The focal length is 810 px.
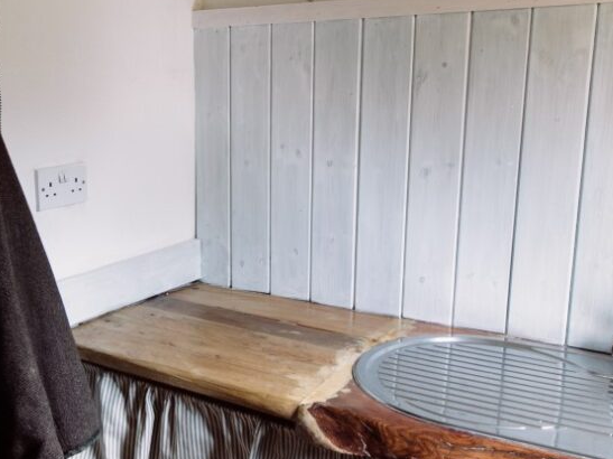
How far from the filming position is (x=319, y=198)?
190 centimetres

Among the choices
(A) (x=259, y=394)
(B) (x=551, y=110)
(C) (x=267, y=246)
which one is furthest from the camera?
(C) (x=267, y=246)

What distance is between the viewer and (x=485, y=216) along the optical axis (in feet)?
5.68

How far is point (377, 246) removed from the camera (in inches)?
72.8

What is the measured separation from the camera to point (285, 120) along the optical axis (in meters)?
1.90

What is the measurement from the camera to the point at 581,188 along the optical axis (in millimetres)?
1645

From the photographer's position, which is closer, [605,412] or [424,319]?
[605,412]

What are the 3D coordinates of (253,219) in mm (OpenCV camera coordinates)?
(-139, -23, 1990)

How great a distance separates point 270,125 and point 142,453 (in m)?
0.82

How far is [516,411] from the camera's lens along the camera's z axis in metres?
1.40

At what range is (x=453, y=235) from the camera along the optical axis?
1.77 metres

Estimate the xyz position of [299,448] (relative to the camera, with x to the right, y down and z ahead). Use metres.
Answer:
(-0.02, 0.38, 1.41)

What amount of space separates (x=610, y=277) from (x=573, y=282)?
64 millimetres

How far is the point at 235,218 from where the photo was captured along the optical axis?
2.01m

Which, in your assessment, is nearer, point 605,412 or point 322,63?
point 605,412

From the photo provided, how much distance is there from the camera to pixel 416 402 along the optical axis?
4.63 ft

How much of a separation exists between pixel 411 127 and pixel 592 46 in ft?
1.19

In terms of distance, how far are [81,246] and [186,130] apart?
0.46 metres

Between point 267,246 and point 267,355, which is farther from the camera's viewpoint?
point 267,246

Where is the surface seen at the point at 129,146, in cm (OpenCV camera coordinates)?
(-41, -19, 180)

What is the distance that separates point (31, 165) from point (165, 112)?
1.46ft

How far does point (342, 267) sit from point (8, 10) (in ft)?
3.01

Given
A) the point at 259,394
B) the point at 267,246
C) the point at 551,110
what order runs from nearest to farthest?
1. the point at 259,394
2. the point at 551,110
3. the point at 267,246
